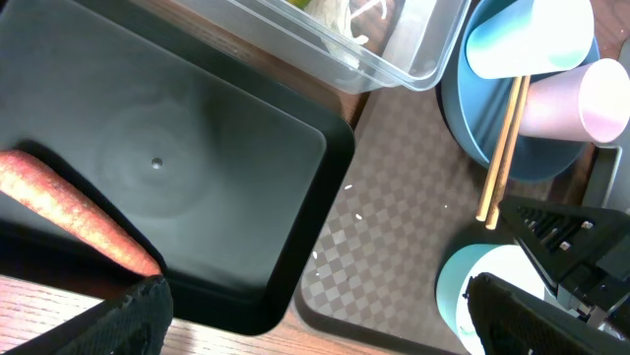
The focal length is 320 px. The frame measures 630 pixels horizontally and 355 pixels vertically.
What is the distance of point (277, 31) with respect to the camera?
0.717 ft

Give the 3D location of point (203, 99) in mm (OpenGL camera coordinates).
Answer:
(-92, 64, -257)

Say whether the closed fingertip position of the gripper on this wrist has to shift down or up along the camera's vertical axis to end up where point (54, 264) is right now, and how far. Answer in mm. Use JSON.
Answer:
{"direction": "down", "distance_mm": 26}

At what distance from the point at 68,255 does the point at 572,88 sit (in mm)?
441

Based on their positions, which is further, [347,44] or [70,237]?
[70,237]

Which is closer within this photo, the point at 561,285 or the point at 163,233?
the point at 561,285

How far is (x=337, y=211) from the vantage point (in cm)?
30.4

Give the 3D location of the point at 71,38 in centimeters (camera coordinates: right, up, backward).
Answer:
(-17.6, 9.9, -22.6)

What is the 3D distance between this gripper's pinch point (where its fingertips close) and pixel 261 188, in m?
0.190

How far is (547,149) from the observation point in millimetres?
357

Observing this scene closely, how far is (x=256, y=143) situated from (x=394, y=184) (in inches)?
5.65

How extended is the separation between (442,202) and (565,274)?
142mm

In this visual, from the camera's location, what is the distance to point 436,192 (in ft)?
1.123

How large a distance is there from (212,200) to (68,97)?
0.125 meters

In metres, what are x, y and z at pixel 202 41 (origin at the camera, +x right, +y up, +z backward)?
(-0.082, 0.097, -0.226)

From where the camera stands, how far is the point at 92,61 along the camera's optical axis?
0.757 feet

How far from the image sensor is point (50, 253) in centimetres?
22.5

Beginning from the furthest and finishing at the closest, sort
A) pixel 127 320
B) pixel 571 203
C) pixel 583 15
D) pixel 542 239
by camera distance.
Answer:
pixel 571 203
pixel 583 15
pixel 542 239
pixel 127 320

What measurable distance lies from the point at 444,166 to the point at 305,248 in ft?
0.586

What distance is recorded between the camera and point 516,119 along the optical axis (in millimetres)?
319

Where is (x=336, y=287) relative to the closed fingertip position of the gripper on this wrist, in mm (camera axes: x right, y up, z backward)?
(19, -72, -214)

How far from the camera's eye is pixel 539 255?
0.760 feet

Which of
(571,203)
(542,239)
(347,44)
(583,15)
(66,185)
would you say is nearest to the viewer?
(347,44)

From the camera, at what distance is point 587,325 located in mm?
63

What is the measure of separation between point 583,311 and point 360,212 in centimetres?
17.7

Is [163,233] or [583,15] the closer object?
[163,233]

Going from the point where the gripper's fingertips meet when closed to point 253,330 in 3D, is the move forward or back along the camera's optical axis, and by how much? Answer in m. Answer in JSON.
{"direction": "forward", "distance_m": 0.152}
